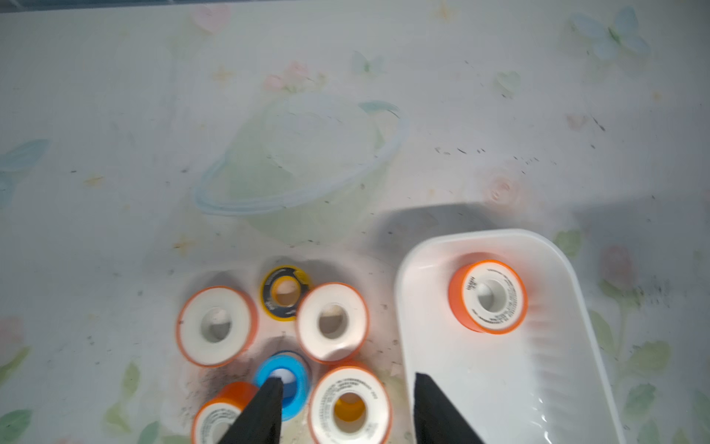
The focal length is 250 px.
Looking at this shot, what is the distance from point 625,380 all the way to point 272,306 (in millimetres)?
386

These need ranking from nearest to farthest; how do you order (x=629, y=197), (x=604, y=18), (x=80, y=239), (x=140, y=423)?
(x=140, y=423) → (x=80, y=239) → (x=629, y=197) → (x=604, y=18)

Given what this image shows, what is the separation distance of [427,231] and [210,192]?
25.8cm

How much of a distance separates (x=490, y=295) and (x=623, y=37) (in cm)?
44.4

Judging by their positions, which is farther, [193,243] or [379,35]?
[379,35]

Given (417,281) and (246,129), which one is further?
(246,129)

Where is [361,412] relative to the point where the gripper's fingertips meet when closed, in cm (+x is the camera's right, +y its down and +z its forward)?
(1.3, 9.5, 12.6)

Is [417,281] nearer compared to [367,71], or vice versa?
[417,281]

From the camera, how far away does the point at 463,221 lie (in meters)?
0.297

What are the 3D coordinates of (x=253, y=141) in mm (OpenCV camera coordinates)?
(-117, -112, 309)

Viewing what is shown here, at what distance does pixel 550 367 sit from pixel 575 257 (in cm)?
13.0

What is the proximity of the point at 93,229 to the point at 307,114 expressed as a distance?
27.5 centimetres

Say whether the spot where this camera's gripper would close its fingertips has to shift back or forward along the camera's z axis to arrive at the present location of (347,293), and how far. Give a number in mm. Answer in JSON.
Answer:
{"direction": "forward", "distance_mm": 153}

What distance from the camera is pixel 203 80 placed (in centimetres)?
32.5

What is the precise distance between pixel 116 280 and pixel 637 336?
1.896ft

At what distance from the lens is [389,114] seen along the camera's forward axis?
0.325 m

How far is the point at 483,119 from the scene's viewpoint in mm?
330

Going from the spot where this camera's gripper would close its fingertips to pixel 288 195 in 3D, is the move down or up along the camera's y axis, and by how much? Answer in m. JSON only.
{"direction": "up", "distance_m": 0.097}

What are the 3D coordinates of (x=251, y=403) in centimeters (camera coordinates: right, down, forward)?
(-3.0, 4.8, 7.7)

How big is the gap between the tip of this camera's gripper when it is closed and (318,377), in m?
0.183

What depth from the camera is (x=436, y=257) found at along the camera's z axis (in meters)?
0.257

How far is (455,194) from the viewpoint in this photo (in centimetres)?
30.5

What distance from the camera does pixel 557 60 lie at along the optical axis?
0.357 m

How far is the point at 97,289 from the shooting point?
0.265 metres

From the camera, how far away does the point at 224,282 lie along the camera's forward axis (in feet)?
0.892

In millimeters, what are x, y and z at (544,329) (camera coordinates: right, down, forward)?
(195, 84, 245)

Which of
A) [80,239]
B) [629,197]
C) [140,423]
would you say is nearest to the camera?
[140,423]
